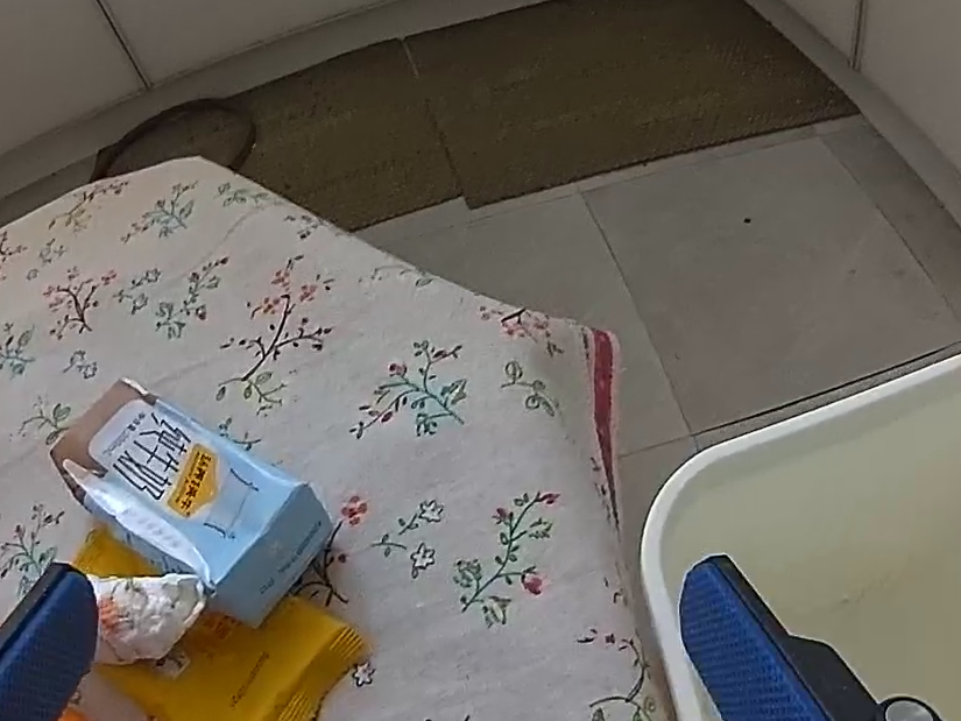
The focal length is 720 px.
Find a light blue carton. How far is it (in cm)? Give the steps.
Position in the image: (199, 507)
Edges: (145, 557), (228, 438)
Apparent size = sqrt((228 - 145)^2 + (557 - 438)^2) = 145 px
Actual size ≈ 5.5 cm
Depth = focal length * actual size / apparent size = 720 * 5.5 / 145 = 27.3 cm
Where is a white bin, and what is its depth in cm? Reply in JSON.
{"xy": [949, 523], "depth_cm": 30.3}
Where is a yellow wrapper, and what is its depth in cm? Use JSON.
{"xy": [258, 686], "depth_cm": 23.5}
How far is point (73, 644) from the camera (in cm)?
9.4
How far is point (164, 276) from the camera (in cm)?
38.4
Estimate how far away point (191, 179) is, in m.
0.43
